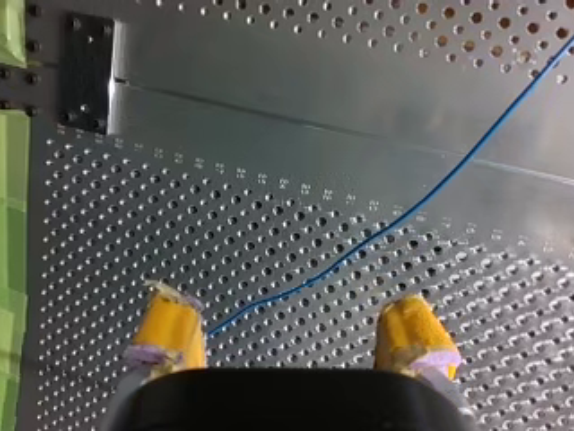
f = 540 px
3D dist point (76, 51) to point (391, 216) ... 312 mm
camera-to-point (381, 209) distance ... 455 mm
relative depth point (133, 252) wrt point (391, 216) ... 71 mm
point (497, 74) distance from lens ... 407 mm
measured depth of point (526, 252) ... 434 mm
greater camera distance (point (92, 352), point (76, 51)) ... point (92, 352)
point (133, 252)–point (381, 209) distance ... 243 mm
